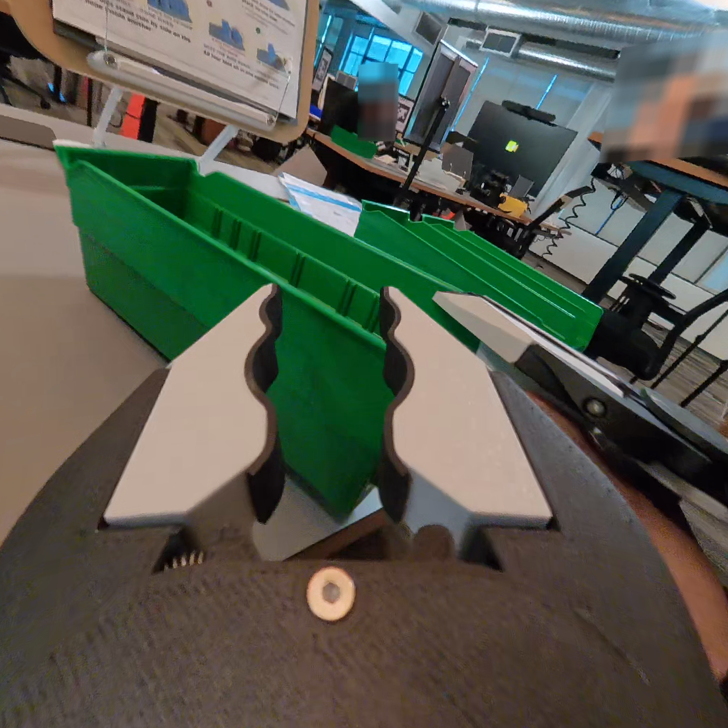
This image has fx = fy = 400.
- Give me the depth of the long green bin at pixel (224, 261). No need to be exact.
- ~19 centimetres.
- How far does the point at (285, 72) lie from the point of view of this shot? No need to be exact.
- ~49 centimetres.
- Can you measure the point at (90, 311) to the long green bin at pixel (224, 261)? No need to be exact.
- ~16 centimetres.
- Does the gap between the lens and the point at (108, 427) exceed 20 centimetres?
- No.
